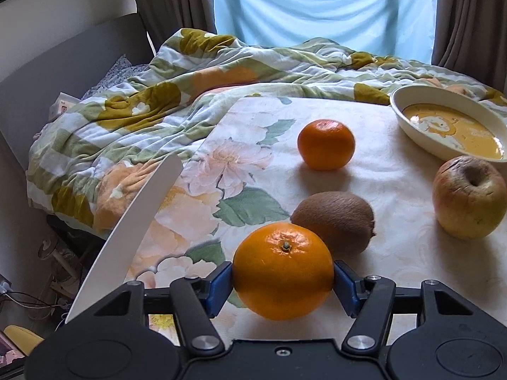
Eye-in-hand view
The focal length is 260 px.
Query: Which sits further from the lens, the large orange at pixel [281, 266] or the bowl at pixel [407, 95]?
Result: the bowl
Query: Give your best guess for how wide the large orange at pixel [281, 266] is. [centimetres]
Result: 5.2 centimetres
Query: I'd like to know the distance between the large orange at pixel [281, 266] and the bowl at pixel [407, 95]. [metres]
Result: 0.344 metres
